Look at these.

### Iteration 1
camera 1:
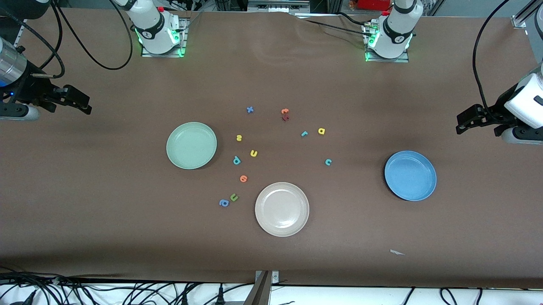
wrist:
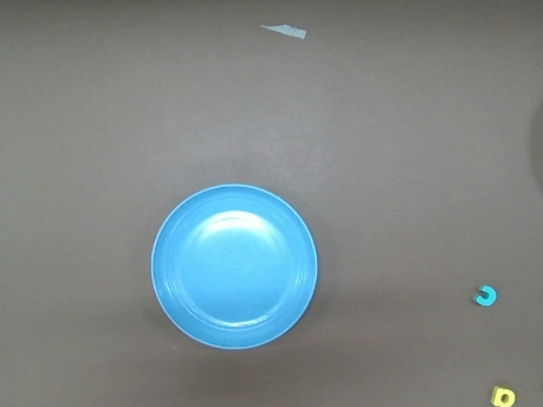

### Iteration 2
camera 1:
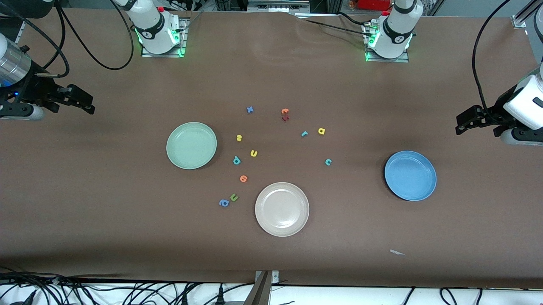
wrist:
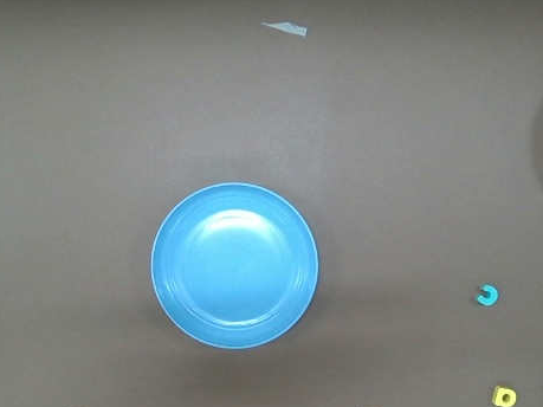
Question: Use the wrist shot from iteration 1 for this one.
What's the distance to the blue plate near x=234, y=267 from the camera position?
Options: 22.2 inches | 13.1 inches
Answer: 22.2 inches

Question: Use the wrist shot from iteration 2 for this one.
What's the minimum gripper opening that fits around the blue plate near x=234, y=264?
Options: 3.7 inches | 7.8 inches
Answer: 7.8 inches

